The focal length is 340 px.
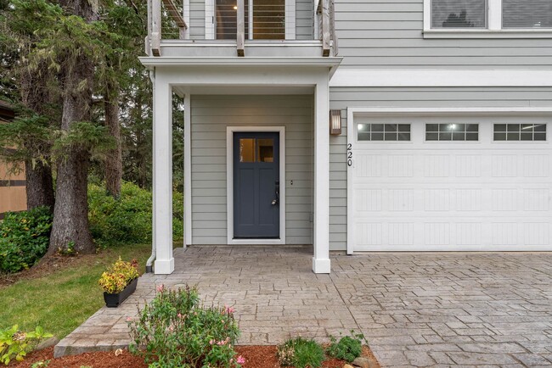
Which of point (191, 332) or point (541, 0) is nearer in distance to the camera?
point (191, 332)

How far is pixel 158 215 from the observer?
4.49 m

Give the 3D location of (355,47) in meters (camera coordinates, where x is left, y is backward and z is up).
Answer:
(-1.28, -5.48, 2.19)

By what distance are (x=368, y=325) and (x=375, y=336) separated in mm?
201

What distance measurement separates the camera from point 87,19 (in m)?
5.83

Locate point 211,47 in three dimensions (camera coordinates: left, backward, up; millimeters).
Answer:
(832, -4418, 1779)

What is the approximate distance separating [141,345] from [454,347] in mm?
2338

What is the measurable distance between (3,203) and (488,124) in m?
11.7

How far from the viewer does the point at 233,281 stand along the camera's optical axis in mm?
4195

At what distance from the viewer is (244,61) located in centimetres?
436

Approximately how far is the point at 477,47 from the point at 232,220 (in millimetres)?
4984

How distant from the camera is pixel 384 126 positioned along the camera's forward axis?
5.69 m

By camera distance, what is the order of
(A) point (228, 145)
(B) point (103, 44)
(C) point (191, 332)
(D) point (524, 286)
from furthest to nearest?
(A) point (228, 145) > (B) point (103, 44) > (D) point (524, 286) > (C) point (191, 332)

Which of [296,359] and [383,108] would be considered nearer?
[296,359]

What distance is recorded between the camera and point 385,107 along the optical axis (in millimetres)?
5480

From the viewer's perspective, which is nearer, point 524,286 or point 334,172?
point 524,286

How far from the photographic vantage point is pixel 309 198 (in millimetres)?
6137

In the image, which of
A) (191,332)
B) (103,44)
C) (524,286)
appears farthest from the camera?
(103,44)

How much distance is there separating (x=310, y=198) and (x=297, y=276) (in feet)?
6.64

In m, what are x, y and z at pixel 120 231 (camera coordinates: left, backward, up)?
(3.34, -7.29, -1.03)

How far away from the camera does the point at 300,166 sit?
612cm

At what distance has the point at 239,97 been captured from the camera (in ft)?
19.9

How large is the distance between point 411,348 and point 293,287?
1623mm
